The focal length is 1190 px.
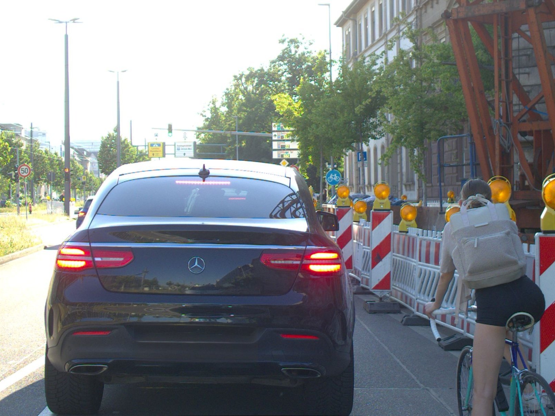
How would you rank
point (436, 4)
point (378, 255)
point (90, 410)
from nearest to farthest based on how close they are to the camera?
1. point (90, 410)
2. point (378, 255)
3. point (436, 4)

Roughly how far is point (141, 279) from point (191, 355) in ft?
1.77

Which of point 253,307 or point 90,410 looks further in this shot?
point 90,410

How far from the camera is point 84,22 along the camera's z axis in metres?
73.6

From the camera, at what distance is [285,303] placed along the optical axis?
703cm

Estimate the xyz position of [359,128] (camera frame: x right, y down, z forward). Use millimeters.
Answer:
(2950, -2861, 42973)

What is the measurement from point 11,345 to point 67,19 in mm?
63497

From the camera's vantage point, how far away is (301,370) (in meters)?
7.06

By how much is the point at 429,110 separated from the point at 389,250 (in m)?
15.8

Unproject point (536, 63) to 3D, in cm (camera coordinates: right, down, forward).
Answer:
(383, -212, 1767)

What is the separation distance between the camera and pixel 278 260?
713cm

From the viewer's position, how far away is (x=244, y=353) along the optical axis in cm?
693

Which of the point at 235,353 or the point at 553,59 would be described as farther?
the point at 553,59

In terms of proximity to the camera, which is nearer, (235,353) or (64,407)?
(235,353)

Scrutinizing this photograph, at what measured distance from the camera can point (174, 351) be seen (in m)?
7.03

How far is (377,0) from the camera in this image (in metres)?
64.6

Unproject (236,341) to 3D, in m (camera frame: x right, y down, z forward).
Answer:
(-0.24, 0.77, 6.94)

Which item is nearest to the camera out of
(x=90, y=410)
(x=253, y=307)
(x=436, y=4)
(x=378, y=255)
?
(x=253, y=307)

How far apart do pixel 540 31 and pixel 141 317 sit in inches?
473

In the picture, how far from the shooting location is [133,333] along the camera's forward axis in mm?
7040

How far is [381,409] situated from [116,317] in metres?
2.45

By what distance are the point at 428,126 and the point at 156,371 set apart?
2520 cm

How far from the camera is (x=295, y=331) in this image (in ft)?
23.2
